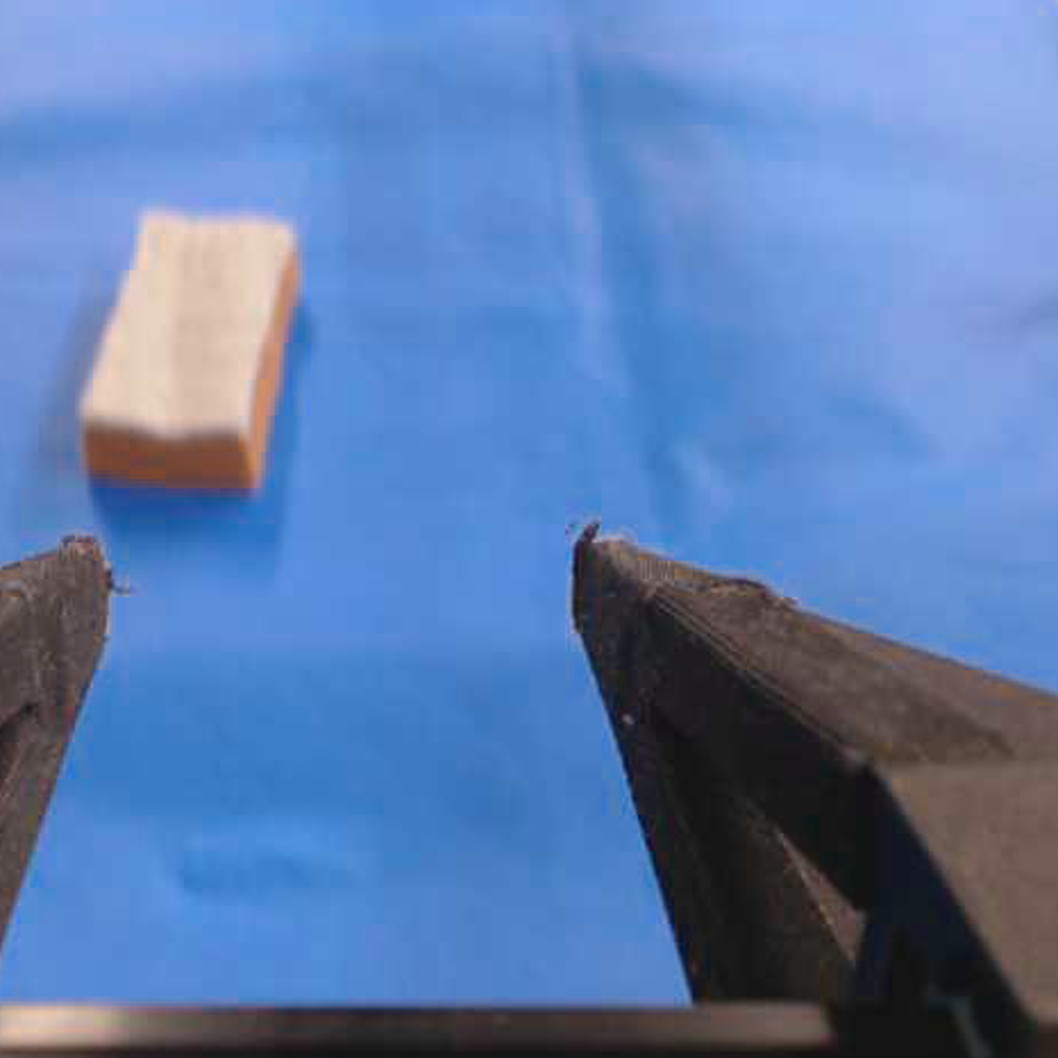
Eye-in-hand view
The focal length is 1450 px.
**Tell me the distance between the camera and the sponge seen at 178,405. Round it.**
Around 45 centimeters.

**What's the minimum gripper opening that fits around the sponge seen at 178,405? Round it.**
Best guess: 6 centimeters.

